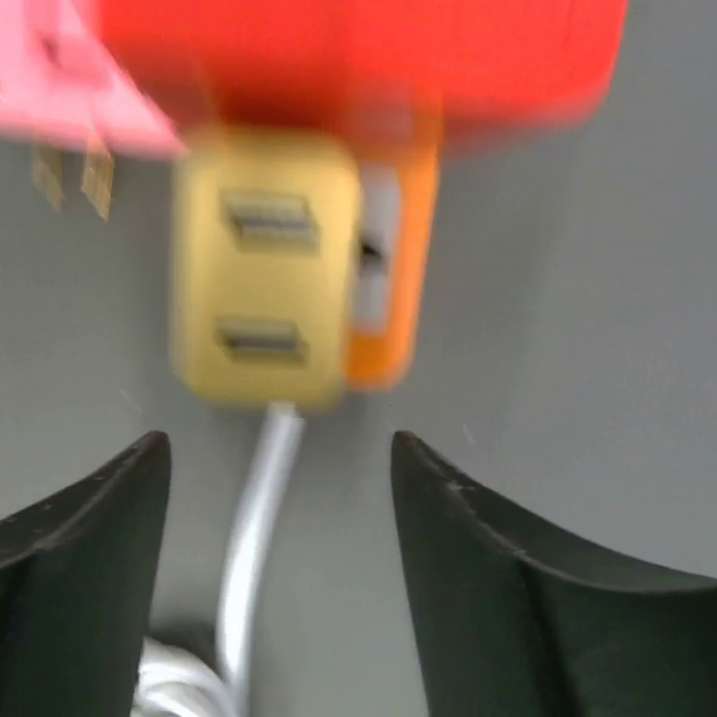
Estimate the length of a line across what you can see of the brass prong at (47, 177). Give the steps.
True span ≈ 1.3 cm
Edges: (46, 145), (48, 200)
Span in the image = √((48 - 46)² + (200 - 145)²) = 55 px
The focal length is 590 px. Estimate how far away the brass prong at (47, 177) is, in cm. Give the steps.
Depth = focal length × true span / span in the image = 590 × 1.3 / 55 = 13.9 cm
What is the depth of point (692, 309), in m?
0.170
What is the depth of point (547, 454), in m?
0.181
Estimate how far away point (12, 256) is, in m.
0.153
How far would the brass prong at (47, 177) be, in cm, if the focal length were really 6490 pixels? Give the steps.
Depth = focal length × true span / span in the image = 6490 × 1.3 / 55 = 153.4 cm
